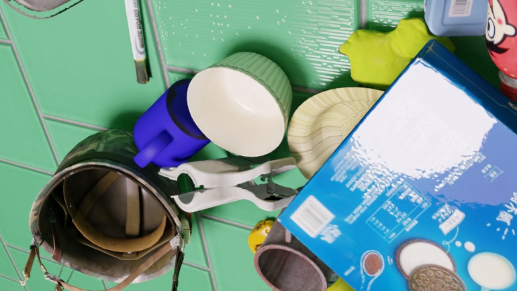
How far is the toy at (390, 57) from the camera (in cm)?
57.7
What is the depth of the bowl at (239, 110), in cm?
67.2
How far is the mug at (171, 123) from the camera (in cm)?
72.2
